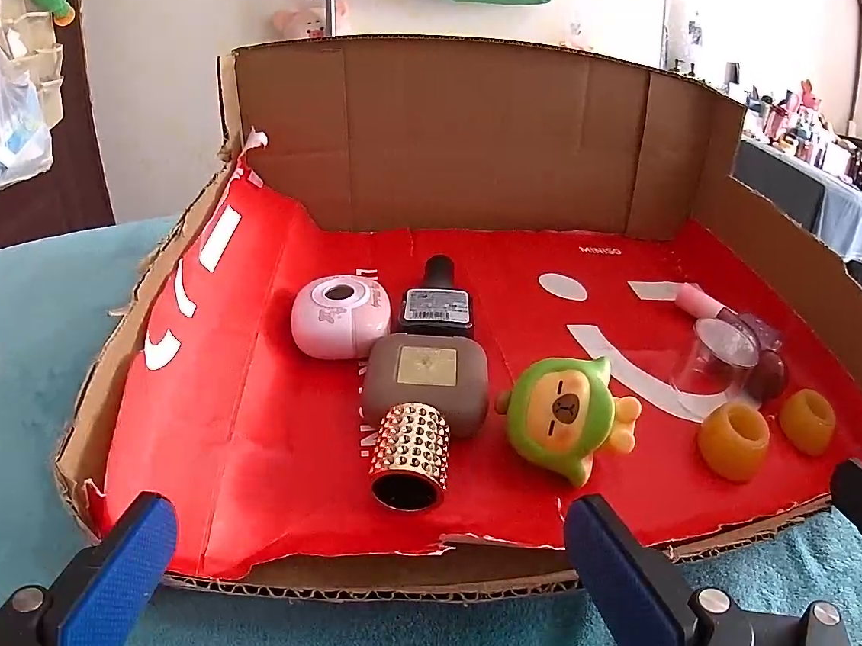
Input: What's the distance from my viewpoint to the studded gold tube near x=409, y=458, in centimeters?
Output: 14.7 cm
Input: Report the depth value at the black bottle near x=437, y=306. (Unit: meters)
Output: 0.213 m
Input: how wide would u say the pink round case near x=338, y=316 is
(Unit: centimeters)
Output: 4.4 cm
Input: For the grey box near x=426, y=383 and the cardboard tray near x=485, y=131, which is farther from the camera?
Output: the cardboard tray
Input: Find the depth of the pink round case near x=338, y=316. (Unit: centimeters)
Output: 20.3 cm
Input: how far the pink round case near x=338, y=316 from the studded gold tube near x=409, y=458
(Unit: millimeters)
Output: 79 mm
